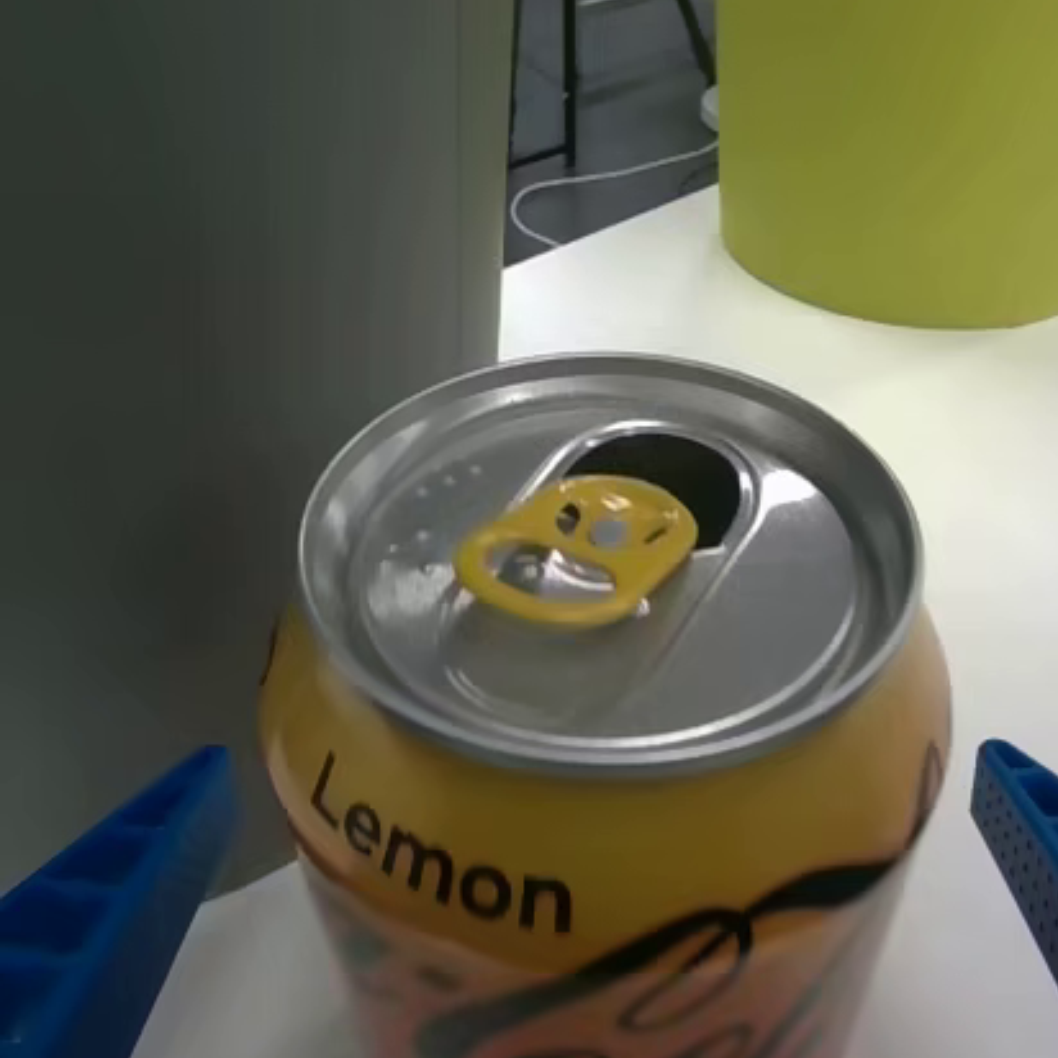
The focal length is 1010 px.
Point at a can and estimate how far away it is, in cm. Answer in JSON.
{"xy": [604, 779], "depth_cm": 7.1}
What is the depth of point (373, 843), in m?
0.077
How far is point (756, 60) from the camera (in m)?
0.346
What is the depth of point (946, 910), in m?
0.190
